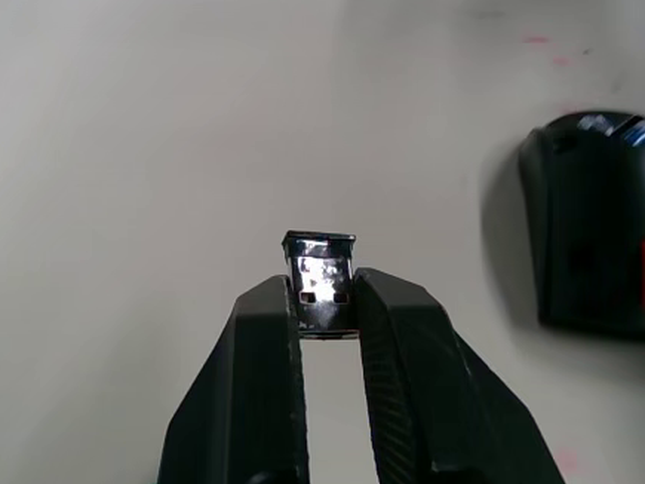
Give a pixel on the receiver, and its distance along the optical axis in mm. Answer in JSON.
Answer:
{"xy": [323, 285], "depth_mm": 100}

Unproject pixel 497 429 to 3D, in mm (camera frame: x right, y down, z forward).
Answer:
(19, 21, 66)

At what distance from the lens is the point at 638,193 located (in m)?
0.20

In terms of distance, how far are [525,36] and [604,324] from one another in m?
0.17

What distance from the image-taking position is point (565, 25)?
0.963 feet

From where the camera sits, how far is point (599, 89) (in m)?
0.26

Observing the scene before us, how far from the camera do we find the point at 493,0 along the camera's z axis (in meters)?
0.31

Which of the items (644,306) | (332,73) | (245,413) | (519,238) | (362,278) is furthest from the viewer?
(332,73)

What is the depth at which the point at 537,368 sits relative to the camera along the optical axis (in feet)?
0.63

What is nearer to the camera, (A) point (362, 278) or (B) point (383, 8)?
(A) point (362, 278)

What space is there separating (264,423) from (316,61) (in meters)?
0.25

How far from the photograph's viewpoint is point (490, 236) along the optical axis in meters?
0.22

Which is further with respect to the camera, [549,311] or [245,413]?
[549,311]

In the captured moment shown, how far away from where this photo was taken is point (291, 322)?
7.8 cm

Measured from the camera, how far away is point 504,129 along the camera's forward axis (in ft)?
0.83

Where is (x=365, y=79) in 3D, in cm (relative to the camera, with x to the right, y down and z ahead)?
(2.0, -7.7, 27.8)

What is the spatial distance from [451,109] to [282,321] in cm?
20.7

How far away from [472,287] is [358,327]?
0.12 metres
